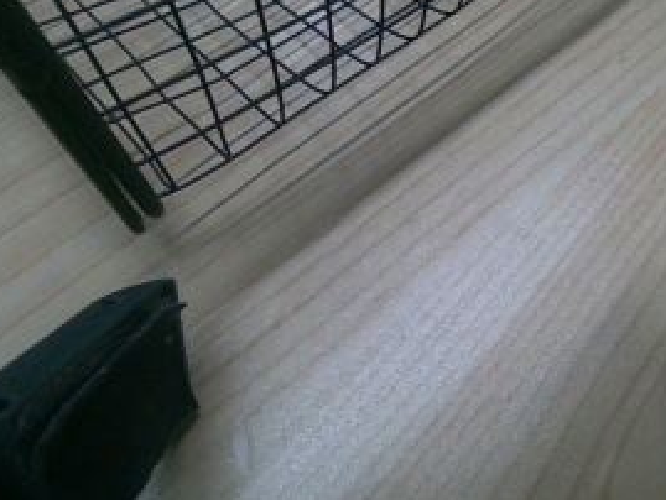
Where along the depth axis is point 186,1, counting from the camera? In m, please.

0.151 m

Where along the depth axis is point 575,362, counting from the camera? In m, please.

0.094 m

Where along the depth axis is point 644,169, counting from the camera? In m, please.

0.111 m

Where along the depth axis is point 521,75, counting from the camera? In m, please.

0.127 m

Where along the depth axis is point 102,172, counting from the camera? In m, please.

0.099 m

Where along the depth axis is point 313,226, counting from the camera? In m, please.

0.113 m

